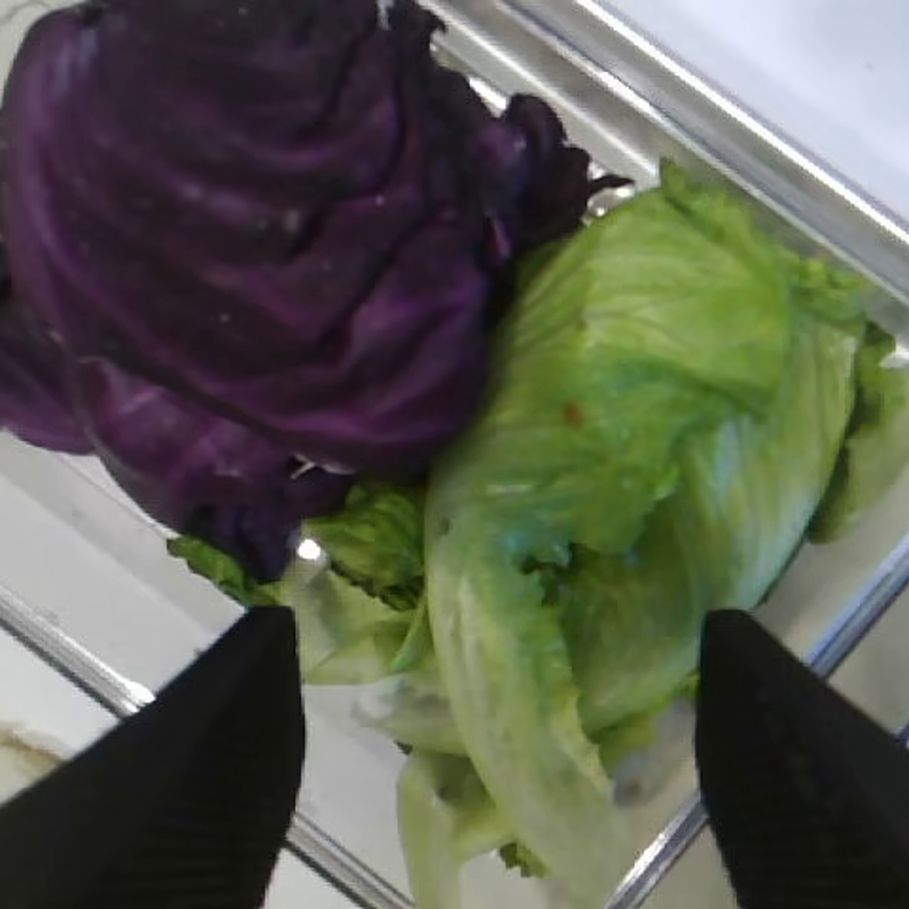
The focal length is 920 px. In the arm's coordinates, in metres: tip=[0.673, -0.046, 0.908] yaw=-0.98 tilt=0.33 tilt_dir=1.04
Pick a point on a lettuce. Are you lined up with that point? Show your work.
Lettuce: at (667, 419)
Going straight down, the gripper lands at: (536, 587)
Error right in the picture ≈ 0.022 m
Error up in the picture ≈ 0.031 m
Picture right, in the arm's axes = (cos(yaw), sin(yaw)) = (cos(-0.98), sin(-0.98)) = (0.557, -0.830)
Picture up, in the arm's axes = (-sin(yaw), cos(yaw)) = (0.830, 0.557)
Move = error right × picture right + error up × picture up = 0.022 × (0.557, -0.830) + 0.031 × (0.830, 0.557) = (0.038, -0.001) m
New position = tip + move = (0.673, -0.046) + (0.038, -0.001) = (0.711, -0.047) m
Distance to move = √(0.038² + (-0.001)²) = 0.038 m
Lined up (within 0.02 m)? 0.038 ≥ 0.02, so no
